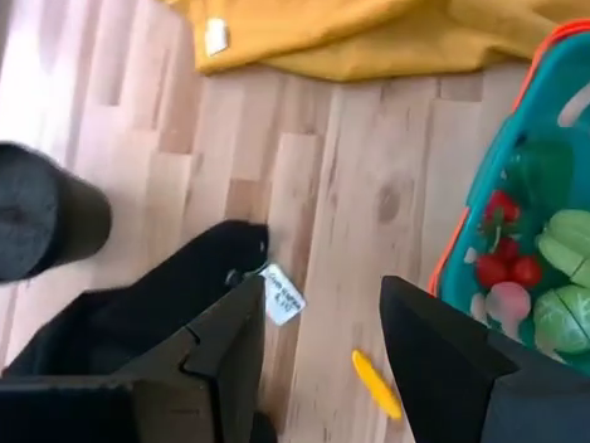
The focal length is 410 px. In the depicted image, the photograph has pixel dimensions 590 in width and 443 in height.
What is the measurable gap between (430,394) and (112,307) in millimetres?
379

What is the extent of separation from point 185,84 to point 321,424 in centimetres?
35.5

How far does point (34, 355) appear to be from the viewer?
1.270 ft

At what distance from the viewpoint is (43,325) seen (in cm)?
39.8

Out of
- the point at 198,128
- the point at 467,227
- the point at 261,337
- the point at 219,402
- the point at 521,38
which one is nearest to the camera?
the point at 219,402

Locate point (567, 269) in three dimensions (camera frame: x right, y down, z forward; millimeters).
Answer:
(206, 37, 305)

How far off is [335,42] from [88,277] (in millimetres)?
340

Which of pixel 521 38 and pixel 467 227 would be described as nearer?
pixel 467 227

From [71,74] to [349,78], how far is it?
12.11 inches

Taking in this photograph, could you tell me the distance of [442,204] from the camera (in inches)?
14.16

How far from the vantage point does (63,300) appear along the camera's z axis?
42.5cm

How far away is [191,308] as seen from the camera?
1.260 feet

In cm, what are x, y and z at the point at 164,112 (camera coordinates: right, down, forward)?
(-13.6, -11.3, 42.1)

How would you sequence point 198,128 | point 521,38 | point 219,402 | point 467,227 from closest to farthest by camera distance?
point 219,402
point 467,227
point 521,38
point 198,128

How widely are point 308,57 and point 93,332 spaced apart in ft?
1.102

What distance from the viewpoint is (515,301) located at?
1.031 feet

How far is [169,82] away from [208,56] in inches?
2.09

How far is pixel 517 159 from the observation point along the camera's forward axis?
1.038ft

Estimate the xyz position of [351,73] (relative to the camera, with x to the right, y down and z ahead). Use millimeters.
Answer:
(52, -135, 373)

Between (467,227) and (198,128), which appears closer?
(467,227)

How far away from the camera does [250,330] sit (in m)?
0.081

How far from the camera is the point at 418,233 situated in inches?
14.23

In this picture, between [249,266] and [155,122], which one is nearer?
[249,266]
